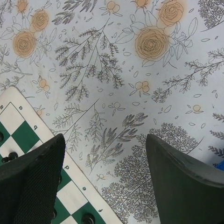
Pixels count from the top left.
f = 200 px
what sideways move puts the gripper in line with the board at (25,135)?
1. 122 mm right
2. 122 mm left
2
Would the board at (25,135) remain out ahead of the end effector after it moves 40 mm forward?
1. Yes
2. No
1
